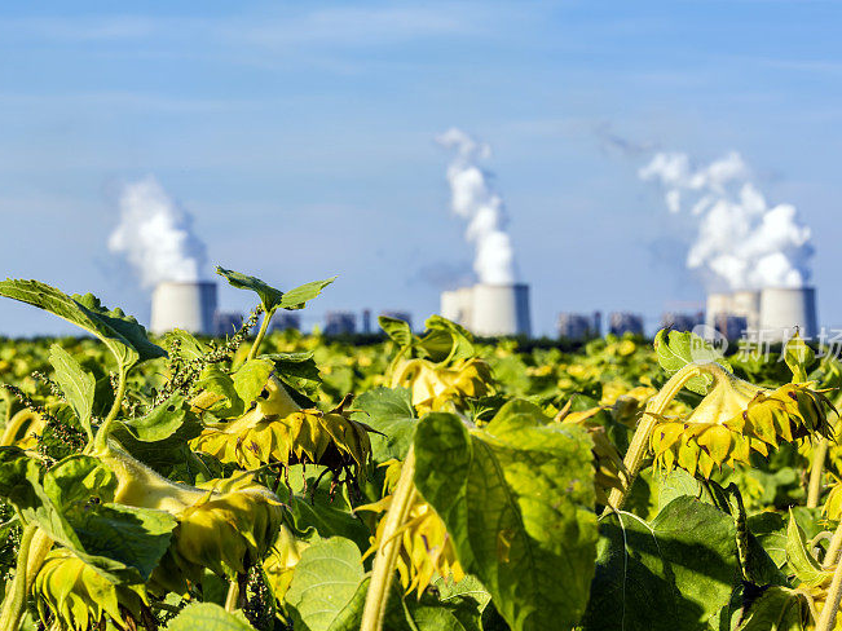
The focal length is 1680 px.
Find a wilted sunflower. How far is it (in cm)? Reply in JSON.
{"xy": [739, 424], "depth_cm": 209.1}
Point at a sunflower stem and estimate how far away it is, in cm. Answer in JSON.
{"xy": [387, 552], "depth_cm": 165.7}
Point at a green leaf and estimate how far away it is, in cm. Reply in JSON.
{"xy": [518, 515], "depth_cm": 157.9}
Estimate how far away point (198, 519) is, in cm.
178.9
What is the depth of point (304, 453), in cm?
227.1
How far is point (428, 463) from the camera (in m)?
1.545
